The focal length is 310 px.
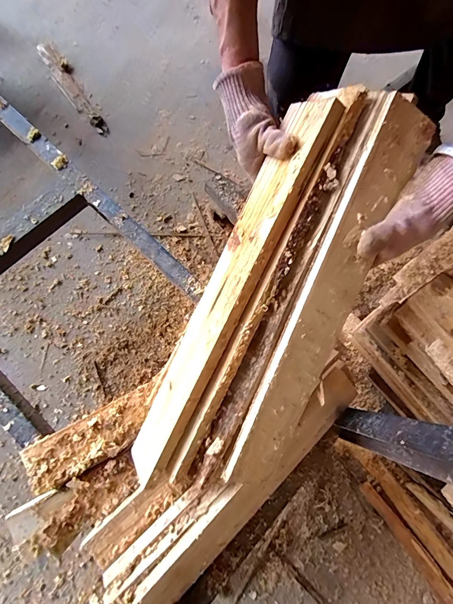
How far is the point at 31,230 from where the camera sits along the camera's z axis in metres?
0.64

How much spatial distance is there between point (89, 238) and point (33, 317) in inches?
9.85

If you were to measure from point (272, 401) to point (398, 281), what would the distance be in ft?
1.59

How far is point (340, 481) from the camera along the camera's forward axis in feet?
2.37

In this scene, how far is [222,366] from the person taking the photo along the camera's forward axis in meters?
0.40

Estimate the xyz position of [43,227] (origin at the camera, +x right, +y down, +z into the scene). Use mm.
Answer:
(-384, -156, 655)

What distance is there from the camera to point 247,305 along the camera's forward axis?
15.07 inches

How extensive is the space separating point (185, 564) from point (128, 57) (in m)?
1.36

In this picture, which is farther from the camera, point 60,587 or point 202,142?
point 202,142

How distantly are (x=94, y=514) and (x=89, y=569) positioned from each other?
31.9 centimetres

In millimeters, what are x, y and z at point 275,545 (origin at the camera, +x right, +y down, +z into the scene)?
(109, 537, 687)

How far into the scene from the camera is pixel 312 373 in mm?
404

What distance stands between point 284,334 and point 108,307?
56.7cm

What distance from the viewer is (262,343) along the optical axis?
39.7 centimetres

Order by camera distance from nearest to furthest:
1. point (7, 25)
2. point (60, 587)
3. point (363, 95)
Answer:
point (363, 95), point (60, 587), point (7, 25)

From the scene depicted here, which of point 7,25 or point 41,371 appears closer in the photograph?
point 41,371

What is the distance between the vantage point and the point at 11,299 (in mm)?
805

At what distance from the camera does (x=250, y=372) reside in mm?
405

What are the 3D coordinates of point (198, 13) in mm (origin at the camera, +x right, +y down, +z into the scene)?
(-98, -999, 1078)

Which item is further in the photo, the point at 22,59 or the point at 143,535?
the point at 22,59

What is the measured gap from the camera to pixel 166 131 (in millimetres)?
951

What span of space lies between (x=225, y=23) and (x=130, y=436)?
1.856 feet

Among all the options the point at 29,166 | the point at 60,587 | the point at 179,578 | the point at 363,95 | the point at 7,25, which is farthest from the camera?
the point at 7,25
